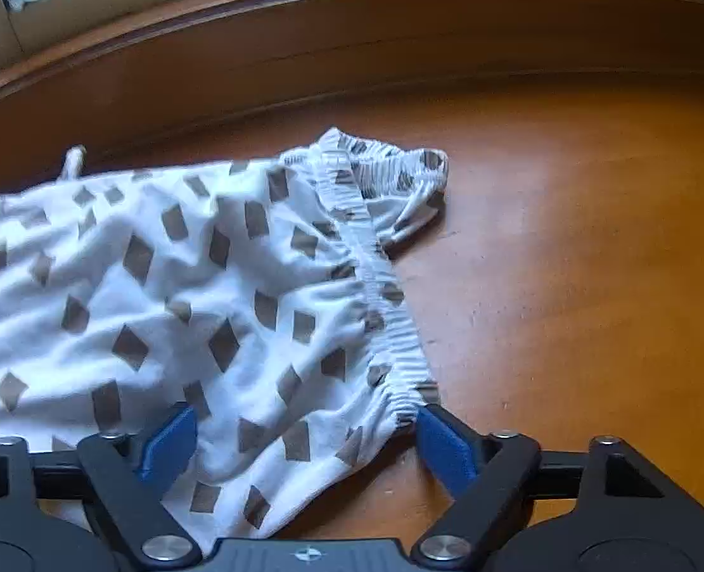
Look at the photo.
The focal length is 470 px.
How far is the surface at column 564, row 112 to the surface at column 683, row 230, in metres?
0.140 m
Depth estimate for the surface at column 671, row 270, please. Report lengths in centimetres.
20.1 cm
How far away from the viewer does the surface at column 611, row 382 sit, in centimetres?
16.5 cm
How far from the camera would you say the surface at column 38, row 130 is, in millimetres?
320 mm
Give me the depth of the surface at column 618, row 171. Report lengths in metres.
0.260 m
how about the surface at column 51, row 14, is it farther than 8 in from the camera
yes
